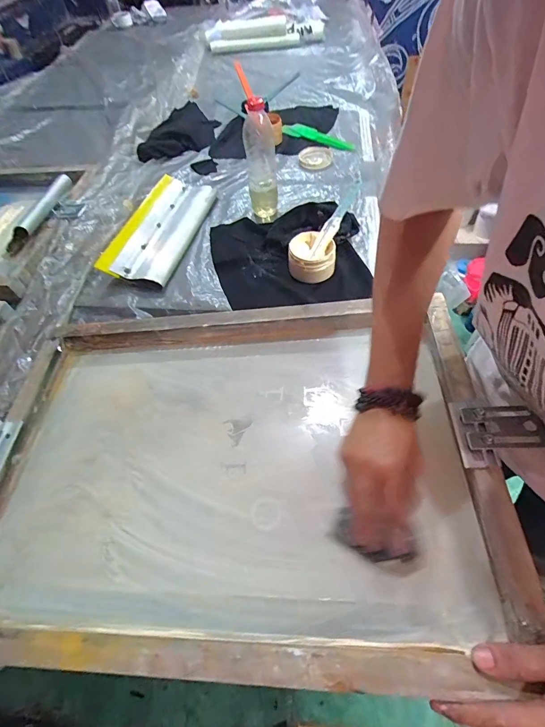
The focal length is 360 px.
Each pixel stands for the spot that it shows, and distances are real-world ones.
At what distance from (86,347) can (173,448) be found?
0.900 feet

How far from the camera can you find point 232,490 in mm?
452

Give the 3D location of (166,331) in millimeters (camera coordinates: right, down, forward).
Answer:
(-178, -54, 597)

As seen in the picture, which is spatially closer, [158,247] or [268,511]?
[268,511]

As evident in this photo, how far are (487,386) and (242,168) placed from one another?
85.6 centimetres

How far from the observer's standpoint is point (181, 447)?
500 mm

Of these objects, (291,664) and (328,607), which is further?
(328,607)

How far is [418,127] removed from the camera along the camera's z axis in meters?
0.278

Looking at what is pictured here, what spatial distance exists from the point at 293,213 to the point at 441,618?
0.740 metres

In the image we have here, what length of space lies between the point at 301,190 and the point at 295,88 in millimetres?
577

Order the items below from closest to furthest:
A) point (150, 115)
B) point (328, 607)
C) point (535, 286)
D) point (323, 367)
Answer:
point (535, 286)
point (328, 607)
point (323, 367)
point (150, 115)

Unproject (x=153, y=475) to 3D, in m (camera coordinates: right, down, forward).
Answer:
(-0.161, 0.151, 0.483)

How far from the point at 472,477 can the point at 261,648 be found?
0.895ft

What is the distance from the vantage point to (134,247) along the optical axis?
742mm

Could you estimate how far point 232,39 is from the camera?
1.424 meters

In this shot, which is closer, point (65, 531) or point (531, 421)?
point (531, 421)

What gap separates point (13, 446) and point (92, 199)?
0.614 metres

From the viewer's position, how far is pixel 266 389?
0.531 metres

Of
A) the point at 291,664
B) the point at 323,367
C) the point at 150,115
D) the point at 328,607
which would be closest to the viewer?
the point at 291,664

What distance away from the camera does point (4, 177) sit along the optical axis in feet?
3.153

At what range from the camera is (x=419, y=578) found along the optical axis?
1.213 ft

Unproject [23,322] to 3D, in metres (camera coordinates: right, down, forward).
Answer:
(-0.455, -0.075, 0.650)

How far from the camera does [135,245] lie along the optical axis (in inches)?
29.39
